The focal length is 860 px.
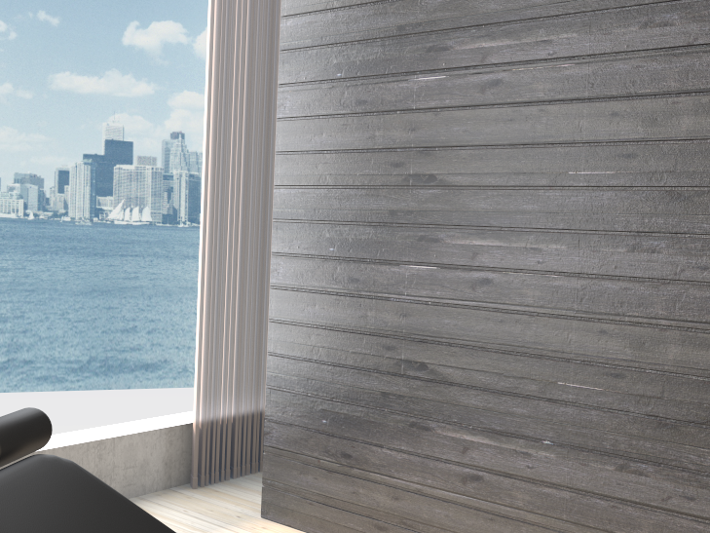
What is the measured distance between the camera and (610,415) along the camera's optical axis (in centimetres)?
241

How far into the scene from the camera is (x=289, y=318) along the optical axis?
323 centimetres

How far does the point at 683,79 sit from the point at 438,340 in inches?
43.1

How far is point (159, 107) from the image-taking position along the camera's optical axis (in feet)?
104

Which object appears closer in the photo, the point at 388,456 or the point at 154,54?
the point at 388,456

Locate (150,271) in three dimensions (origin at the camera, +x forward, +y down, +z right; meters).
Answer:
(31.84, 0.18, -7.39)

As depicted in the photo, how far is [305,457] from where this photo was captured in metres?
3.18

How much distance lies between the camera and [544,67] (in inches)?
100

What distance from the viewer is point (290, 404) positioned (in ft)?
10.6

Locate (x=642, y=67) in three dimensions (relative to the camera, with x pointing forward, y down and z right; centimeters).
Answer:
(235, -55, 80)

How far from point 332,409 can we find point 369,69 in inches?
47.3

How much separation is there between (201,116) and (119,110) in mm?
2855

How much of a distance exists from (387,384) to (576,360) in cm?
71

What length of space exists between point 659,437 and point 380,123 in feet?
4.49

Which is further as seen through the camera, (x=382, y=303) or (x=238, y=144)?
(x=238, y=144)

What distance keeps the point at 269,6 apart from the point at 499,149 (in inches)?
65.2

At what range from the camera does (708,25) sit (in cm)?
223

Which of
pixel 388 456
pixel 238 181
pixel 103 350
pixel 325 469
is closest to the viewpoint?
pixel 388 456

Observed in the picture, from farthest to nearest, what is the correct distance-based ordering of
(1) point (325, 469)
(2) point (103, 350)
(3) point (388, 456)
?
1. (2) point (103, 350)
2. (1) point (325, 469)
3. (3) point (388, 456)

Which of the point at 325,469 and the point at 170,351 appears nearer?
the point at 325,469

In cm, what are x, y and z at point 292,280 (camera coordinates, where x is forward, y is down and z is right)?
(322, 5, -23)

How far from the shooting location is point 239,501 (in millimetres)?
3525

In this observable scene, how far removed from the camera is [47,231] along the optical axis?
30598mm
